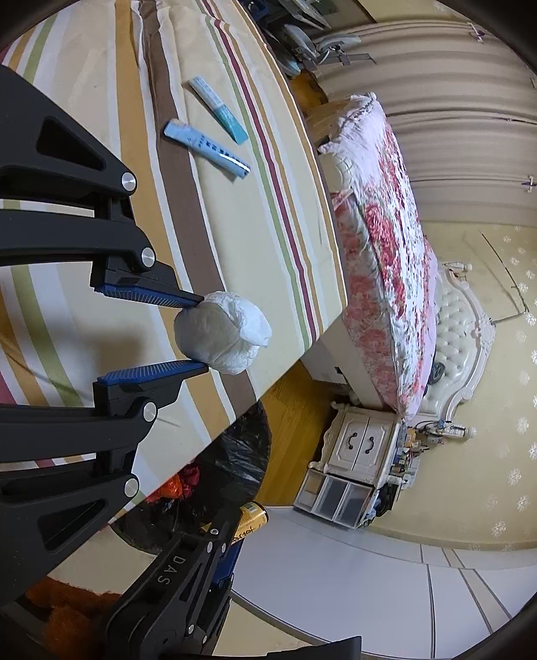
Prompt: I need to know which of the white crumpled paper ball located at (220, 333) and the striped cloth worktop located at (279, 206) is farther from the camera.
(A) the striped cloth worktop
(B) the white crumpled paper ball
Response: A

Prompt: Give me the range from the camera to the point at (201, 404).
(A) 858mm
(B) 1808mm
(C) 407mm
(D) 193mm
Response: D

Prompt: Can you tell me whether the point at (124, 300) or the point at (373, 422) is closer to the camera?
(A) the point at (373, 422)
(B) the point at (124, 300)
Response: B

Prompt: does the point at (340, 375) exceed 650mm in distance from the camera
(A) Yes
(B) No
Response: A

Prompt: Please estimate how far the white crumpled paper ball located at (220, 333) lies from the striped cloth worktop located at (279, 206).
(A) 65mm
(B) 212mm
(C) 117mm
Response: B

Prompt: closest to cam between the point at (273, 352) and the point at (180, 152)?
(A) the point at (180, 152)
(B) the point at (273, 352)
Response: A

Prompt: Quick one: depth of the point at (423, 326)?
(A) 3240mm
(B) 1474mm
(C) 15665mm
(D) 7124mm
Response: B

